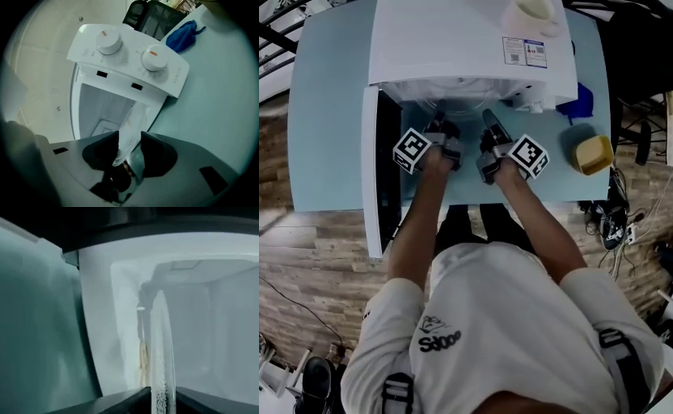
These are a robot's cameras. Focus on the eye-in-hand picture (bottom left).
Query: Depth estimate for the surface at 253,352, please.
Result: 15.8 cm
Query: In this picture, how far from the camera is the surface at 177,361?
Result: 34.7 cm
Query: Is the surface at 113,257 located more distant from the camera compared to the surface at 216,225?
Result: yes
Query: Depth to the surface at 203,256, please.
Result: 8.9 cm
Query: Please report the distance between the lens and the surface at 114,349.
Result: 12.2 cm
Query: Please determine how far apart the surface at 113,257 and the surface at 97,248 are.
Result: 1.6 cm
